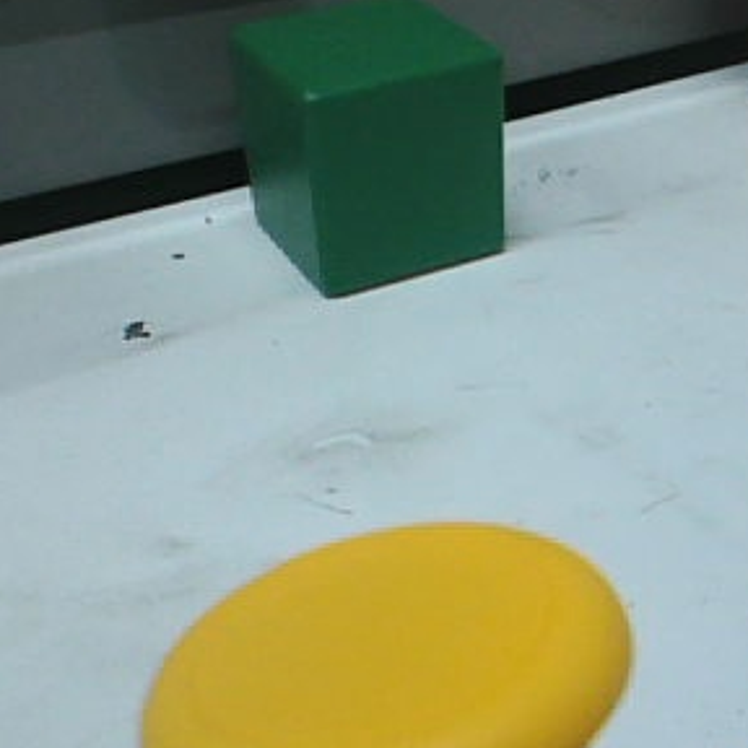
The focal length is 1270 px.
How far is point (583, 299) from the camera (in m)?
0.300
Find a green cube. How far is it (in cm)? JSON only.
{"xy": [372, 99], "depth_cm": 27.6}
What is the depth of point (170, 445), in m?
0.258
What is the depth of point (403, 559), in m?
0.106
